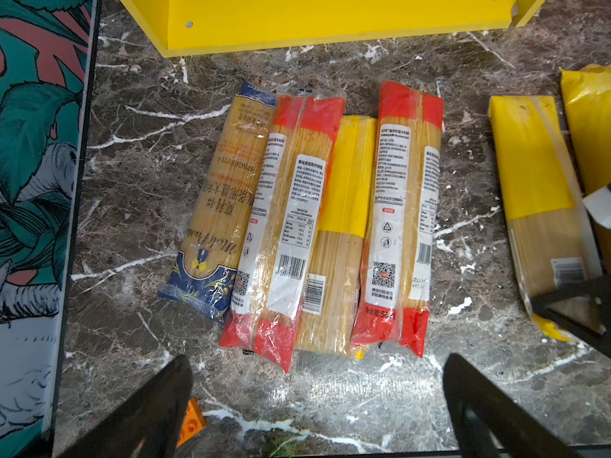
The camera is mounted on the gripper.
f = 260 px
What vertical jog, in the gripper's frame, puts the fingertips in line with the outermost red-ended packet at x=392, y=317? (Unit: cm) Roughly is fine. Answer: down by 11 centimetres
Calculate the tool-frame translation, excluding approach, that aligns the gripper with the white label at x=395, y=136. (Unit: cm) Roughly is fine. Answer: right by 9 centimetres and up by 4 centimetres
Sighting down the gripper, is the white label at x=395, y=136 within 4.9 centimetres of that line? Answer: nope
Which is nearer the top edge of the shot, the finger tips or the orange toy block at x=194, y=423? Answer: the finger tips
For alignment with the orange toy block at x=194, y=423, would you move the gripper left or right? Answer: left
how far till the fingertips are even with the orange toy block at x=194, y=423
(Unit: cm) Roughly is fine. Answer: roughly 9 centimetres
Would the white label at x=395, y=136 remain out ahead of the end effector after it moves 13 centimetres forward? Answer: yep
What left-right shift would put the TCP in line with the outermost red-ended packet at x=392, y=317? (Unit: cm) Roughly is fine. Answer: right by 8 centimetres
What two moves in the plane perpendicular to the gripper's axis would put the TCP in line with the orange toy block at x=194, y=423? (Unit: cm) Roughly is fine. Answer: left by 13 centimetres and down by 22 centimetres
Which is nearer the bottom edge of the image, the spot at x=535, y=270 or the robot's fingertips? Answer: the robot's fingertips
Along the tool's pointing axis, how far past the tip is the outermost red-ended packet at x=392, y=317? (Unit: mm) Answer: roughly 128 millimetres
